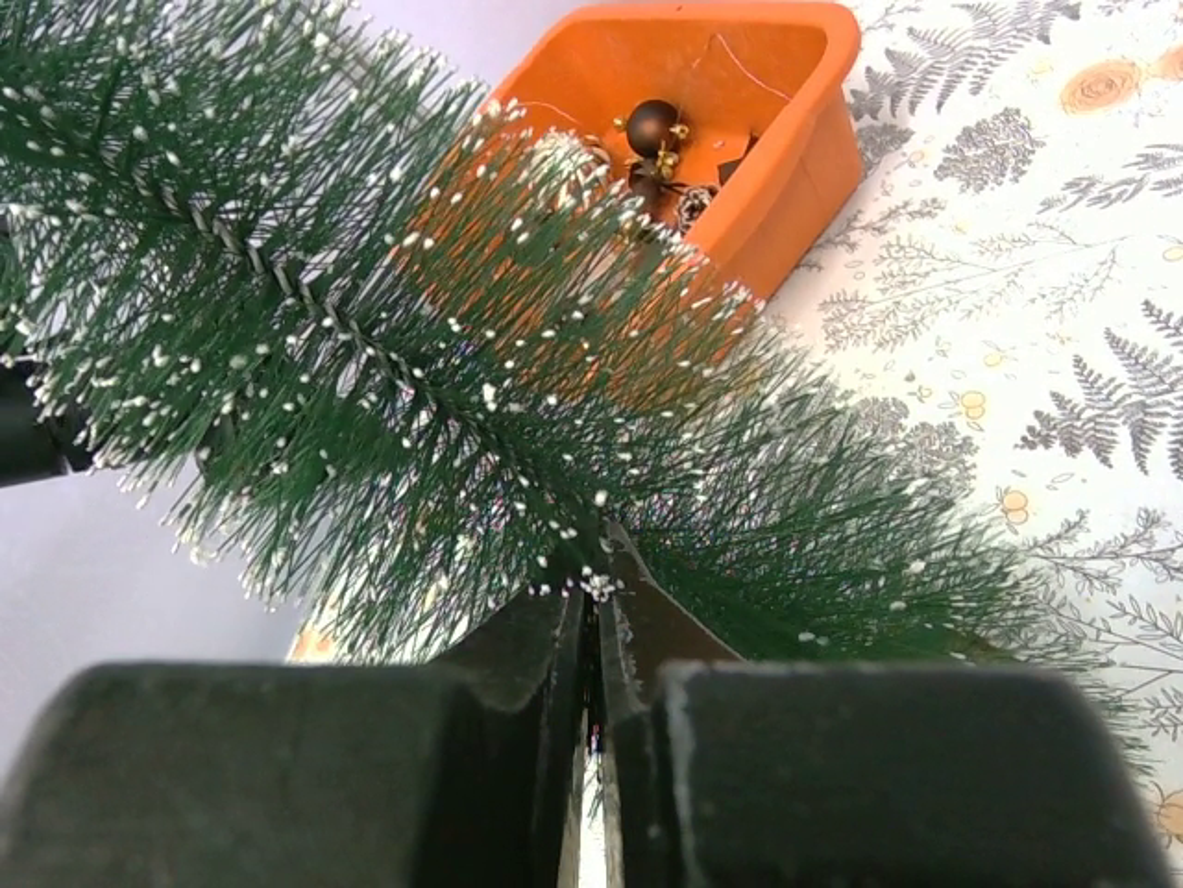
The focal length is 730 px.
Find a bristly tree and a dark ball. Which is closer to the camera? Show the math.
Bristly tree: at (309, 276), depth ≈ 12.7 cm
Dark ball: at (651, 121), depth ≈ 59.5 cm
Depths: 12.7 < 59.5
Answer: bristly tree
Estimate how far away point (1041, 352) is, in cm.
35.6
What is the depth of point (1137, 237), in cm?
35.0
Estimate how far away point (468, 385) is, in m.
0.136
